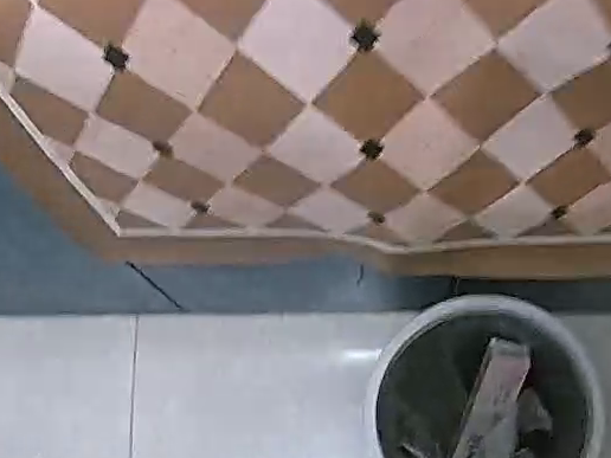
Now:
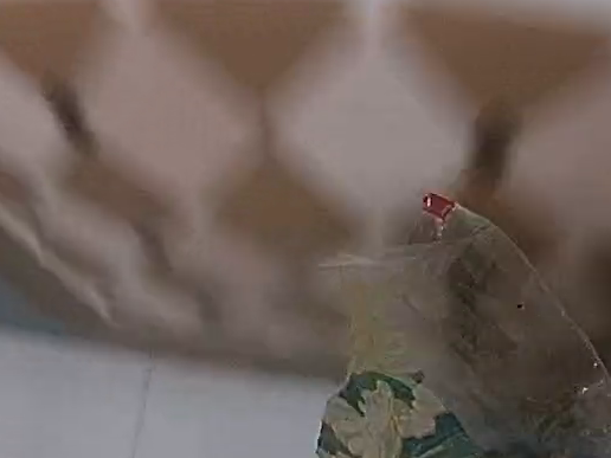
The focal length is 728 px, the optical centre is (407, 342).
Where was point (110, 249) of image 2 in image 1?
[119, 152]
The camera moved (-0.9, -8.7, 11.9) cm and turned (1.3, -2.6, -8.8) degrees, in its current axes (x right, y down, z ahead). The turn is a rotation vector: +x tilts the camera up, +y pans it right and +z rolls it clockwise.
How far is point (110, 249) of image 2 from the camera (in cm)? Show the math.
In image 1: (119, 152)
Lens distortion: too large to triangulate
Depth by eye ≈ 28.4 cm
